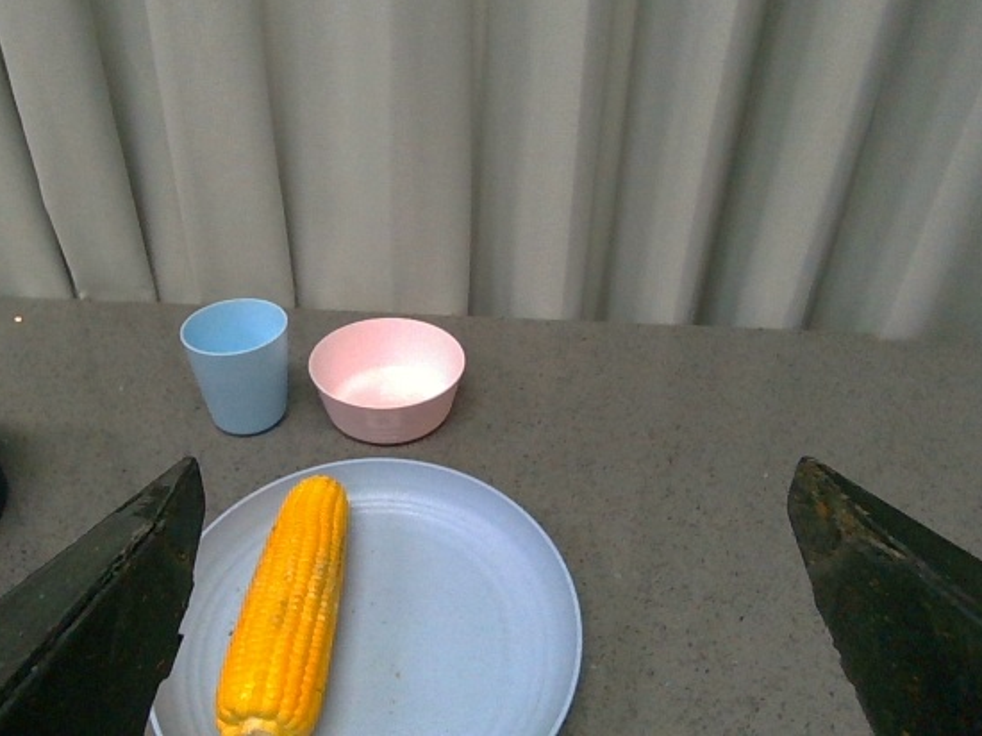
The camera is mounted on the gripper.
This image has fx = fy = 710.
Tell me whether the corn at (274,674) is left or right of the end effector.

left

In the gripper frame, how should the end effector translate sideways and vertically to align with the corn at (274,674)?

3.0 inches to the left, 9.1 inches down

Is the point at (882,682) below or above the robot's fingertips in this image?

below

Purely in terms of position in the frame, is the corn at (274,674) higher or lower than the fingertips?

lower

